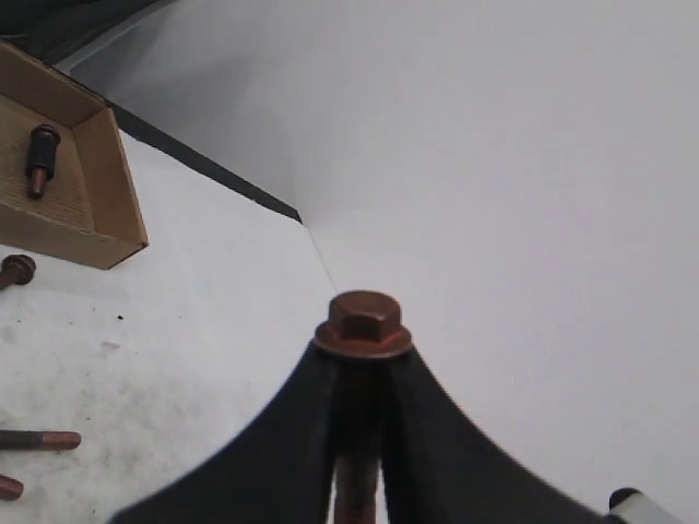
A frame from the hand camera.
Is the copper bolt located at <18, 272> lost if only the left half of the frame is kept?
no
Moving the rusty bolt located at <363, 328> only sideways to close the gap with the copper bolt located at <18, 272>, does it go left or right?
left
In a depth map coloured red for near and blue for far, would the copper bolt located at <18, 272> be redder than the rusty bolt located at <363, 328>?
no
On a centred gripper, which side is a bumper pad against the cardboard box located at <103, 210> least needed, right or left?
right
